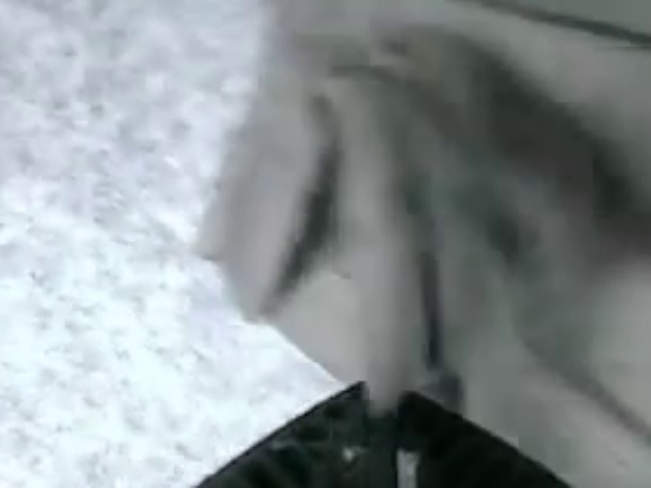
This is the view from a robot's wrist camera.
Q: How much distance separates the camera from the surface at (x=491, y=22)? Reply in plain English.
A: It's 0.118 meters away.
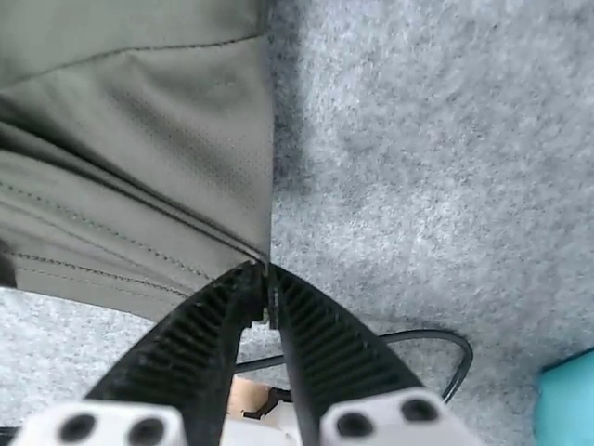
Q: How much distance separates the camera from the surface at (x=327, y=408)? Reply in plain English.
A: It's 0.082 meters away.
